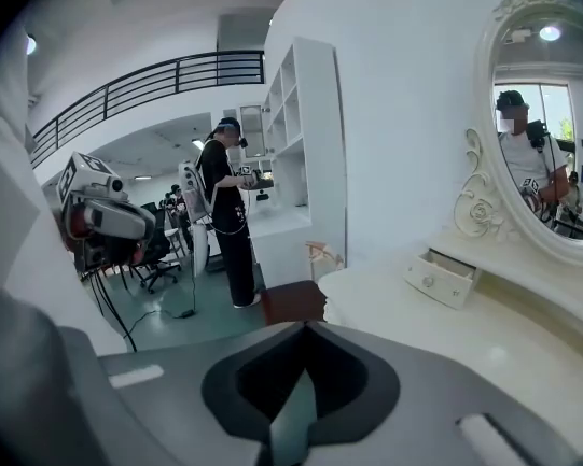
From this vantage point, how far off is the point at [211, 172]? around 114.8 centimetres
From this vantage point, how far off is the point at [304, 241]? around 105.8 centimetres
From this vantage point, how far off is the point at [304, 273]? around 112.7 centimetres
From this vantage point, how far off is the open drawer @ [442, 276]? around 29.6 centimetres
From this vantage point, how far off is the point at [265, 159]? around 183.6 centimetres
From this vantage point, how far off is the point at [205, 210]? around 124.9 centimetres
